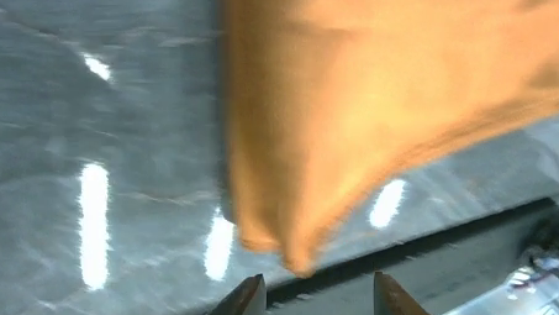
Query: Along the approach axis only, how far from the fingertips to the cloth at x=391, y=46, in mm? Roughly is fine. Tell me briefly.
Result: Still 71 mm.
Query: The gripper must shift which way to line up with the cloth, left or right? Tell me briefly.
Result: My answer: right.
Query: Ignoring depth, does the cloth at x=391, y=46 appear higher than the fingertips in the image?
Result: Yes.
